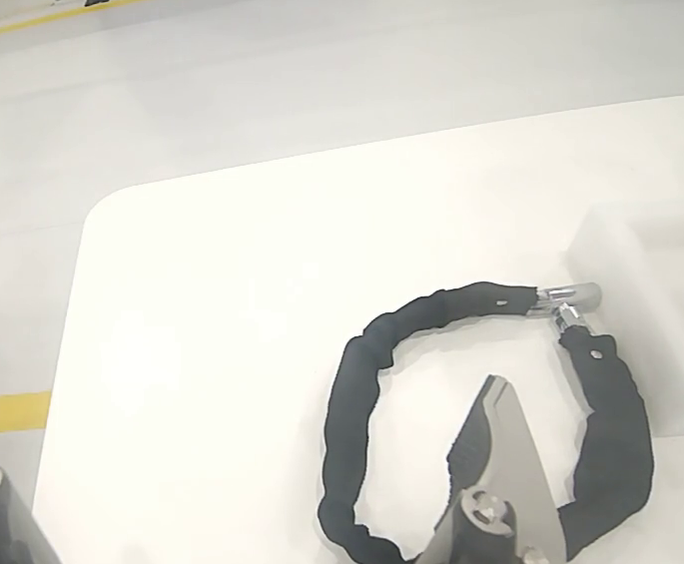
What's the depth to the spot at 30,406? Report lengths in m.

1.027 m

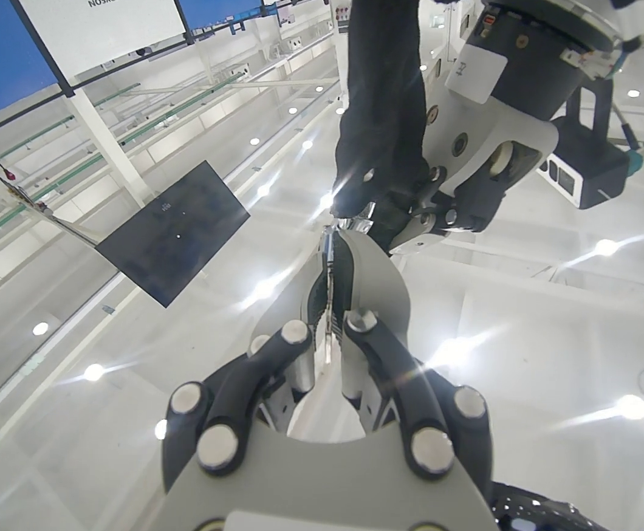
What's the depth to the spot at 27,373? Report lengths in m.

2.995 m

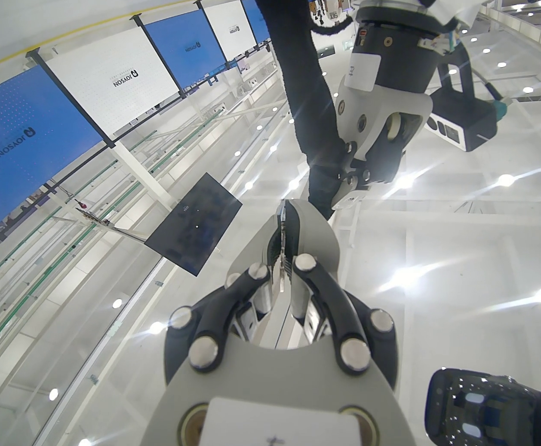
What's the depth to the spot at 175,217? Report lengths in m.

2.889 m

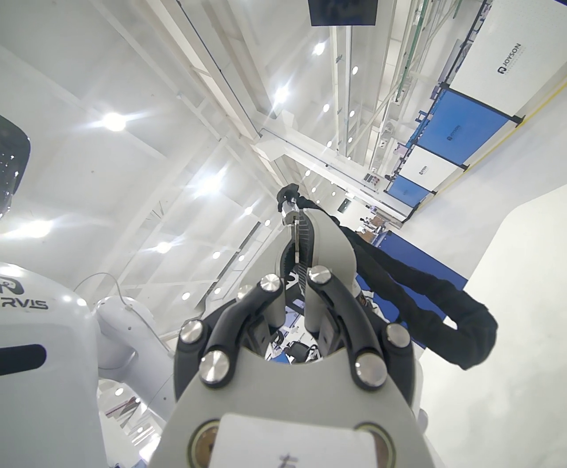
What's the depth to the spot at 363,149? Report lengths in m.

6.509 m

